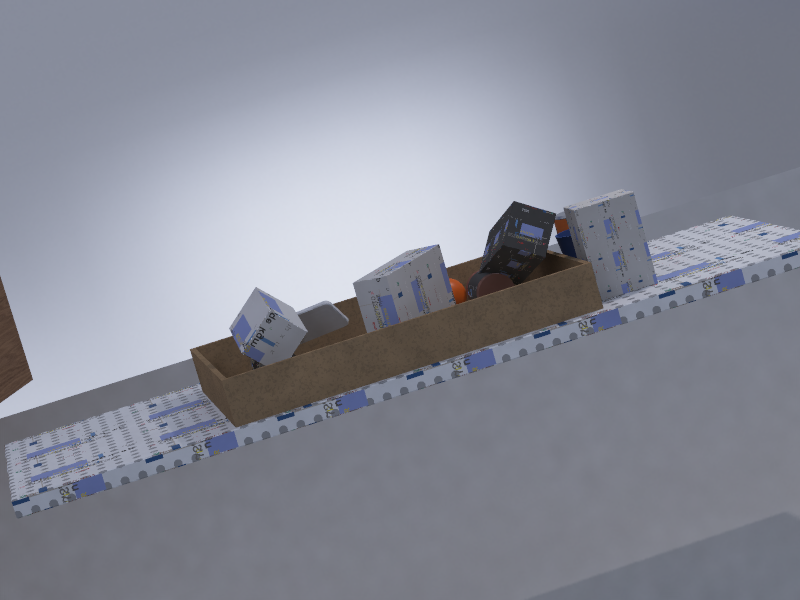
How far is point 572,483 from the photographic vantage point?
5090mm

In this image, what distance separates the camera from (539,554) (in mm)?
4627

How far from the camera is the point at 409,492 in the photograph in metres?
5.43

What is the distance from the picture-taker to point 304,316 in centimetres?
378.9

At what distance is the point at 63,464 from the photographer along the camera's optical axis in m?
3.65

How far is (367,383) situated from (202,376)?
0.38m

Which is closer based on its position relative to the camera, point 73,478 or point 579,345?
point 73,478

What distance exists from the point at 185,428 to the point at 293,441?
2716 millimetres

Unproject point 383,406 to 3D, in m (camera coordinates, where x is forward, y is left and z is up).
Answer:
(6.478, 0.045, -0.294)

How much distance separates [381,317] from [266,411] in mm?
235

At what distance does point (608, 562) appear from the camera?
14.577 ft

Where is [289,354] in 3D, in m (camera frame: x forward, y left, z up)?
(3.622, 0.170, -0.084)

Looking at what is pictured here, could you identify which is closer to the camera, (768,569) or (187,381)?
(768,569)

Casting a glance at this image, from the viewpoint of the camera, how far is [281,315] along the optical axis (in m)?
3.61

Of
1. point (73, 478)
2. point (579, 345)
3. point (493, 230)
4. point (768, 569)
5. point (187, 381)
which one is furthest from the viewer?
point (187, 381)

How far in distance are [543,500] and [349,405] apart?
1532 millimetres

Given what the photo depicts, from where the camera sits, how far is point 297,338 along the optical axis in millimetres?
3616
